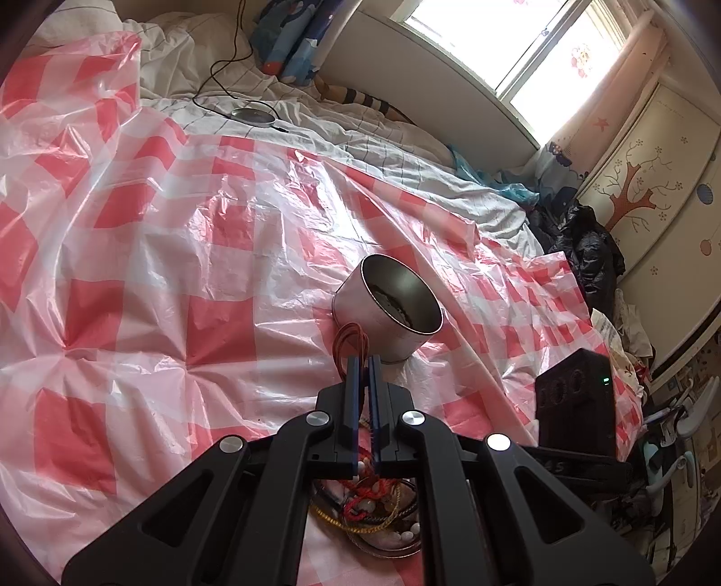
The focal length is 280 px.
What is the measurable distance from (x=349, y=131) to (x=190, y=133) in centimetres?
46.8

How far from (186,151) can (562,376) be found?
0.495 m

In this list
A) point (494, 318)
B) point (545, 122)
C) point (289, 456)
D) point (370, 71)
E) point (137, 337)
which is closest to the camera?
point (289, 456)

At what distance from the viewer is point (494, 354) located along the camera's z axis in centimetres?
36.6

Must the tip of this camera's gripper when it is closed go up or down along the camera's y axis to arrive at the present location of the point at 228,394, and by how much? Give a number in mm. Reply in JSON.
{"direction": "down", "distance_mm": 34}

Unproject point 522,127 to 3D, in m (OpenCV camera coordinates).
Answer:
(0.828, -0.831, 1.029)

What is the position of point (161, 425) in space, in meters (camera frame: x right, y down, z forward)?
(-0.110, 0.074, 0.113)

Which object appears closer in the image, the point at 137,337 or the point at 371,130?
the point at 137,337

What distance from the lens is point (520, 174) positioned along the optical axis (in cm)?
117.5

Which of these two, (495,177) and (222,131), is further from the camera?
(495,177)

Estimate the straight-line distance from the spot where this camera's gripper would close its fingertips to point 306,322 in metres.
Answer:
0.107

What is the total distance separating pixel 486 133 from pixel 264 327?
4.426 ft

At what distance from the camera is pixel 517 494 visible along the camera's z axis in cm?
4.3

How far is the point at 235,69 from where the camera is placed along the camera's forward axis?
50.6 cm

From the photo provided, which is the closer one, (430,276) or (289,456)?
(289,456)

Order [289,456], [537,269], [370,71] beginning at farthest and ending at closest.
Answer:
1. [370,71]
2. [537,269]
3. [289,456]

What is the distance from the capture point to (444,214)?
537 millimetres

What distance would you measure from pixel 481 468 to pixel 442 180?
820mm

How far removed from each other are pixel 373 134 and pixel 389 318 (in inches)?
28.72

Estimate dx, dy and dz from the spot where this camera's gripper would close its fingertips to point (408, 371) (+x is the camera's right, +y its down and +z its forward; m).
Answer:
(0.049, 0.041, 0.129)

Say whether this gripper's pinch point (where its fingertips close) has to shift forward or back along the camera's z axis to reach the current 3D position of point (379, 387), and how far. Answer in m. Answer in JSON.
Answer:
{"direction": "back", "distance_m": 0.033}

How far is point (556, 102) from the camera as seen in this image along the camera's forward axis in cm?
94.6

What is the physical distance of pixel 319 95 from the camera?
0.735 metres

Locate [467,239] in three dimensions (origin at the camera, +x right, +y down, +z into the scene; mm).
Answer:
(239, -118, 567)

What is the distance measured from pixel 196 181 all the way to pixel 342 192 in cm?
22.9

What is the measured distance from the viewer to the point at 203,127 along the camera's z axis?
0.367 m

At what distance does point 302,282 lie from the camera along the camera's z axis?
0.836ft
